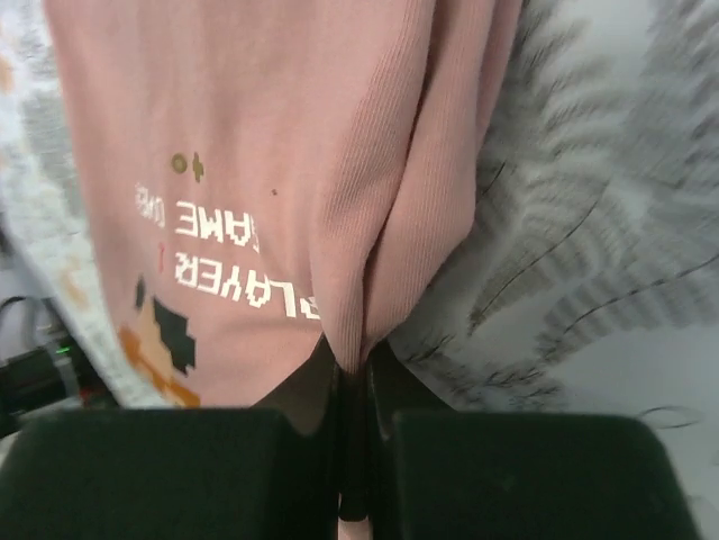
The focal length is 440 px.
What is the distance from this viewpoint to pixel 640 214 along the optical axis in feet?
0.307

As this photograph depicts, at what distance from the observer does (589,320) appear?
0.349 ft

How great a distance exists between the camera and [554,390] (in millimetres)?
117

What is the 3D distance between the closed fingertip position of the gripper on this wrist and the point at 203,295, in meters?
0.074

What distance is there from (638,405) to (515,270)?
43 millimetres

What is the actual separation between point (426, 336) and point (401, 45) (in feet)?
0.278

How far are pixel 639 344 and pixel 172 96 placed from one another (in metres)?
0.182

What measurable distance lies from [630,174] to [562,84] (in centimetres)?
2.5

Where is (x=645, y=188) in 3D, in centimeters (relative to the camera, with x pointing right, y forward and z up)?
(6.0, 9.2, 1.8)

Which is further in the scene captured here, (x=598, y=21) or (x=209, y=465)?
(x=598, y=21)

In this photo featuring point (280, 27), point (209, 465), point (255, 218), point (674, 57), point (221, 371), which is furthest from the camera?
point (221, 371)

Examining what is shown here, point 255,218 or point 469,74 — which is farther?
point 255,218

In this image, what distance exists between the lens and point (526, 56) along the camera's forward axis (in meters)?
0.101

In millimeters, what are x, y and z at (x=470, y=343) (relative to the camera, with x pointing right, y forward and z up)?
(33, 131, -20)

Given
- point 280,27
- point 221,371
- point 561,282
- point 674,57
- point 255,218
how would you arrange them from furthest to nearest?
point 221,371
point 255,218
point 280,27
point 561,282
point 674,57

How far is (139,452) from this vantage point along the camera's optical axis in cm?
3.2

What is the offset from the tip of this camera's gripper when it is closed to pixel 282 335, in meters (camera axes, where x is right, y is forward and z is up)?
(-0.027, 0.013, -0.003)

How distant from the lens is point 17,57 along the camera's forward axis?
0.366 m

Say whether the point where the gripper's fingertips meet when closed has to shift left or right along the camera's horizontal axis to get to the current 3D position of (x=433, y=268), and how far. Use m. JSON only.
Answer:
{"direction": "right", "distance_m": 0.019}

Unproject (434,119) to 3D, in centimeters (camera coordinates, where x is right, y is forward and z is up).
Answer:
(1.7, 9.8, 3.5)

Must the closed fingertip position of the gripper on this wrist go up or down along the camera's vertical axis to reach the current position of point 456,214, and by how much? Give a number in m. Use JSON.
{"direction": "up", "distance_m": 0.033}

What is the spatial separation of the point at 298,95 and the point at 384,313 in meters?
0.074

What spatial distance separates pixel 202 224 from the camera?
179 millimetres

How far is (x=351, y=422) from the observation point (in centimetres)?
10.7

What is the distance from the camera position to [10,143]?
458 millimetres

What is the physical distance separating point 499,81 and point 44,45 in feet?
1.165

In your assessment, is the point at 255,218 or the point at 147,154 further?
the point at 147,154
